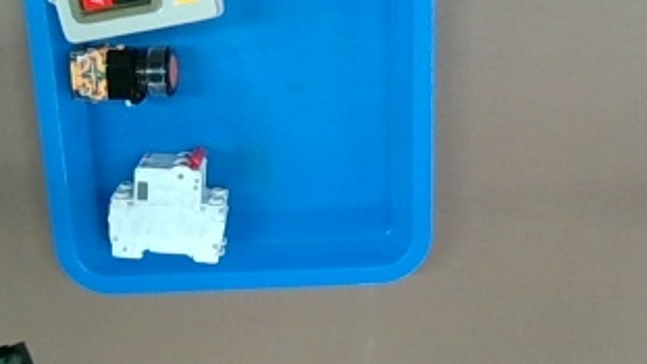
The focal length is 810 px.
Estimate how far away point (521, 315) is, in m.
0.621
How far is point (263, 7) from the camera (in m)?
0.550
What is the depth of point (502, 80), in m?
0.571
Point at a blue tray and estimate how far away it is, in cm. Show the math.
Position in the image: (304, 92)
Edges: (32, 44), (431, 35)
Size in pixels = sqrt((431 - 32)^2 + (44 - 35)^2) = 399 px
Physical size: about 25.9 cm
Depth = focal length * physical size / size in pixels = 810 * 25.9 / 399 = 52.6 cm
